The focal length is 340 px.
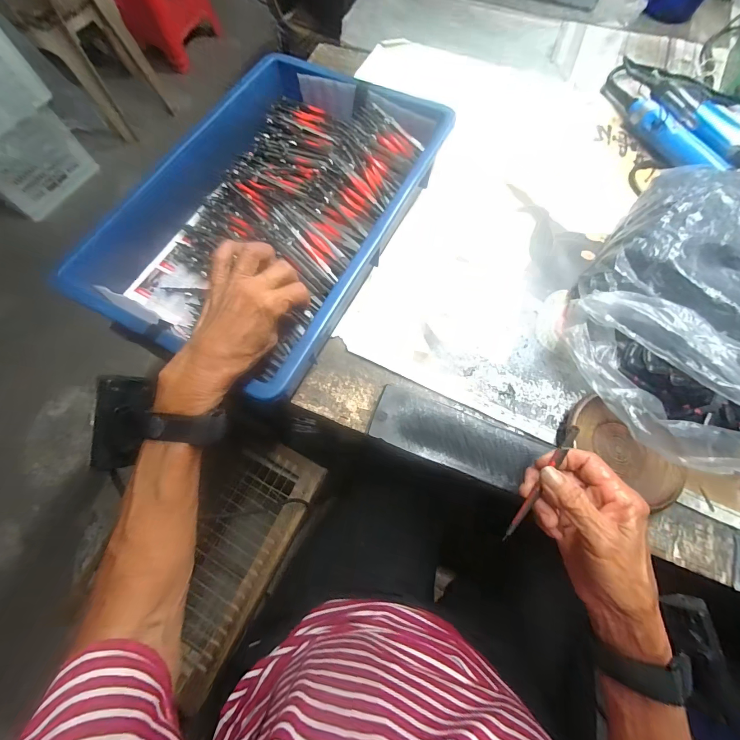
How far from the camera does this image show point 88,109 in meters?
1.30

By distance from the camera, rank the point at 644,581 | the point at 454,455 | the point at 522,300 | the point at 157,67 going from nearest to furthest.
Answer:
the point at 644,581
the point at 454,455
the point at 522,300
the point at 157,67

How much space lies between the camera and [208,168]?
1.573 feet

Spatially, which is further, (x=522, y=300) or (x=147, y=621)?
(x=522, y=300)

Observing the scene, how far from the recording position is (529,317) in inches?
16.42

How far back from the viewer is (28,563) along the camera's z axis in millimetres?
1000

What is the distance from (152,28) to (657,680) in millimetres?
2302

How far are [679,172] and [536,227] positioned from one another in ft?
0.56

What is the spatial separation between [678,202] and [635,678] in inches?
17.51

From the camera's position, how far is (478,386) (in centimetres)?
38.6

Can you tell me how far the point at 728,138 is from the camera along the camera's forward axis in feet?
1.51

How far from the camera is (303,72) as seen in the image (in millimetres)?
488

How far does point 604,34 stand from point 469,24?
9.20 inches

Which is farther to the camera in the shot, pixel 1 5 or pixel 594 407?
pixel 1 5

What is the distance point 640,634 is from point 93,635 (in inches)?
14.01

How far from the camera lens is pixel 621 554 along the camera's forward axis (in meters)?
0.23

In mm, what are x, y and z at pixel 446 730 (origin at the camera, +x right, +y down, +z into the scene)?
(52, 245, 235)

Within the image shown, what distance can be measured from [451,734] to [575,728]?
209mm

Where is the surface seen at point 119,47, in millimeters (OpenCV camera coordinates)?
(-946, -1218, 1301)

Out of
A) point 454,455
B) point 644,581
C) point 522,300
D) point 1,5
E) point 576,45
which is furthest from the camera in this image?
point 1,5

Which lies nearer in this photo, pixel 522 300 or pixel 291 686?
pixel 291 686

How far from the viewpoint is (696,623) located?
249mm

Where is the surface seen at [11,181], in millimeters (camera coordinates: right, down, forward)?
(-1181, -623, 1138)
